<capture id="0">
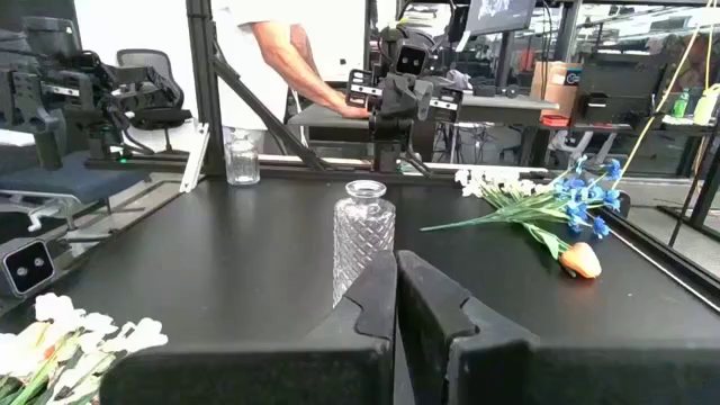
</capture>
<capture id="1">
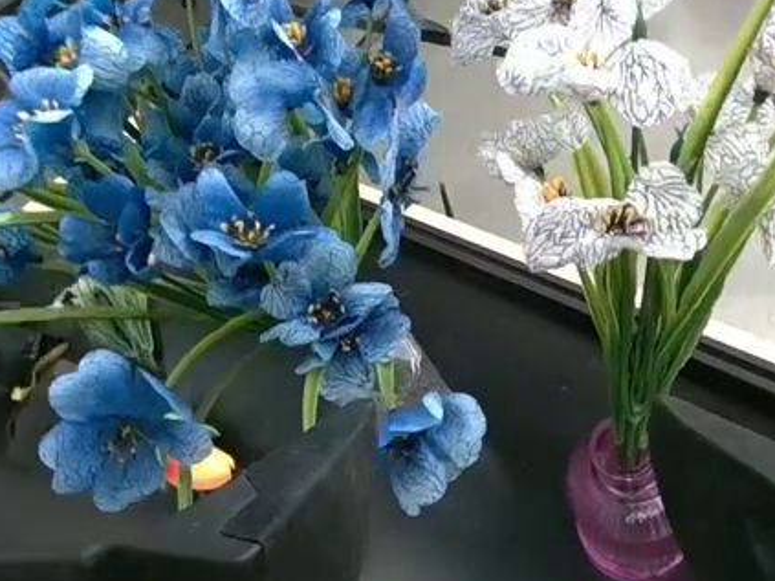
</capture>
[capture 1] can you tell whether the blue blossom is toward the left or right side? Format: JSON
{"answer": "left"}
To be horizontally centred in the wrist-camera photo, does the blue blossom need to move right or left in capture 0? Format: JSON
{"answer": "left"}
